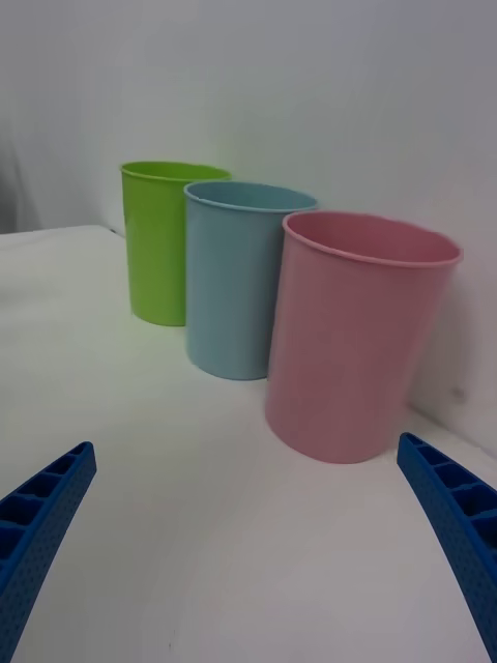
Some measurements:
> What's the depth to the spot at (78,643) (millimetres)? Digits only.
265
> What's the additional depth of the spot at (257,230) compared with the spot at (80,551) (millimetres)? Digits only.
110
> is the spot at (348,610) nearer to camera compared to the spot at (125,41)
(Y/N)
Y
